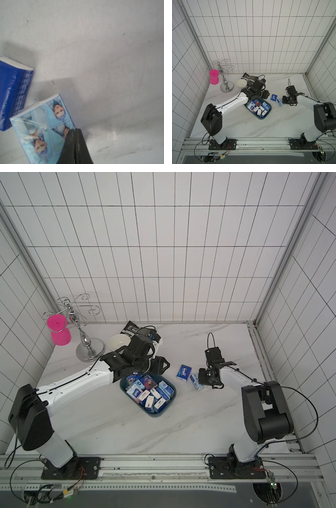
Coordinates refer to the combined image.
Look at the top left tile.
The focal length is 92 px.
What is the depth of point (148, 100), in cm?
10.1
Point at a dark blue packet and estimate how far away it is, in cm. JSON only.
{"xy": [1, 90], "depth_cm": 9.9}
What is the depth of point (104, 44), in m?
0.103
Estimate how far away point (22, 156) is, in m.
0.132
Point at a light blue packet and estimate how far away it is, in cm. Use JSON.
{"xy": [39, 127], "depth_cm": 8.3}
